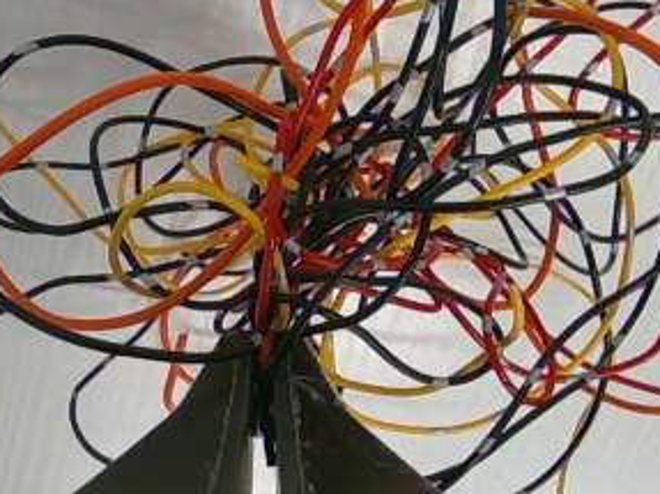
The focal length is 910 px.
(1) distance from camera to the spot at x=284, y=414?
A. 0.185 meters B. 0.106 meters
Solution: B
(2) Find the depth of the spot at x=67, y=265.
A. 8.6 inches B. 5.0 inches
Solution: A
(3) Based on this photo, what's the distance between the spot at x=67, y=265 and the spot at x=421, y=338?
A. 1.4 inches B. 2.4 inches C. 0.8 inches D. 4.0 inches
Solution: D
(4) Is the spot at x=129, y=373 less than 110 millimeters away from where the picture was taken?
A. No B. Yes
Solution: A
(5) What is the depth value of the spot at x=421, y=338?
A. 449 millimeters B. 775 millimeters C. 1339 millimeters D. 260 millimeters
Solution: D
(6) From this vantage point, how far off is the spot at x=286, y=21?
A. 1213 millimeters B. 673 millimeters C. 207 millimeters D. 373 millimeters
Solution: C
